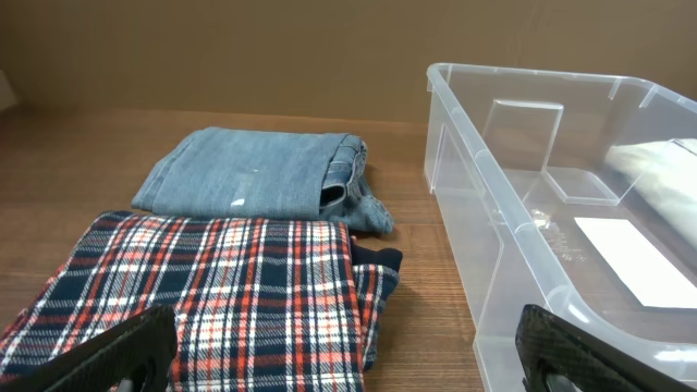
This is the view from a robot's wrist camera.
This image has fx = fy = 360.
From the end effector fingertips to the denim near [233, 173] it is 31 centimeters.
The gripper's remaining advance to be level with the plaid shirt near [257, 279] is 13 centimeters.
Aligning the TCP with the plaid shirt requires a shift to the left.
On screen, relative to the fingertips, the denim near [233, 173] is higher.
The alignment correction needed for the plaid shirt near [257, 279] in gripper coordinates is 7 centimeters left and 9 centimeters down.
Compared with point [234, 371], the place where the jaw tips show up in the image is higher.
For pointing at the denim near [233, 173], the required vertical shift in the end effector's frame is down.
